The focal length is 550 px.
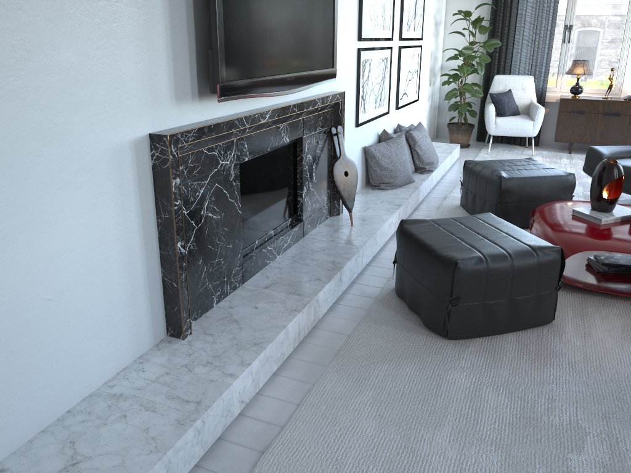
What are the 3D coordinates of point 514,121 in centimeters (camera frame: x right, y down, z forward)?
(214, -100, 589)

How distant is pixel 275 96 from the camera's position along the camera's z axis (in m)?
2.37

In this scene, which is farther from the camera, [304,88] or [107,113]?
[304,88]

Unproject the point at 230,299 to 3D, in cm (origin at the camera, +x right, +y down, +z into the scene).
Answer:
(-37, 36, 234)

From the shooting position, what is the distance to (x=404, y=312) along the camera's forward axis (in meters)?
2.55

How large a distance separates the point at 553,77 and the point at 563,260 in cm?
467

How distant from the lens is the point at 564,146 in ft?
21.3

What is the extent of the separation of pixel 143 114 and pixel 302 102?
1.09 m

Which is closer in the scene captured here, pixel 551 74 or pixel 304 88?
pixel 304 88

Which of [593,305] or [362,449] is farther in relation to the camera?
[593,305]

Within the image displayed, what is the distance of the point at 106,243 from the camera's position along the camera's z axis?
1706 millimetres

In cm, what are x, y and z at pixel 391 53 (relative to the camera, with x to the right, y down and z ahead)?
(60, -127, 428)

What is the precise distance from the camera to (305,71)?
8.53 ft

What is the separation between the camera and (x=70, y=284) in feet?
5.22

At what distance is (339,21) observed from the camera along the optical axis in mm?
3243

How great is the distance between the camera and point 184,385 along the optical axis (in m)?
1.76

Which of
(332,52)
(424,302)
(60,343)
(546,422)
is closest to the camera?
(60,343)

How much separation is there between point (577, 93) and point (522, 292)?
4414 millimetres

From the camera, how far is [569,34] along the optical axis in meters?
6.09

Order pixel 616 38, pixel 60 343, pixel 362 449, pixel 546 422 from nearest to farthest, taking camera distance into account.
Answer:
pixel 60 343, pixel 362 449, pixel 546 422, pixel 616 38

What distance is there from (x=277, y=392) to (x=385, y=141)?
8.43 ft

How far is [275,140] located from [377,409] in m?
1.31

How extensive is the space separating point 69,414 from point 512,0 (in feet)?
20.5
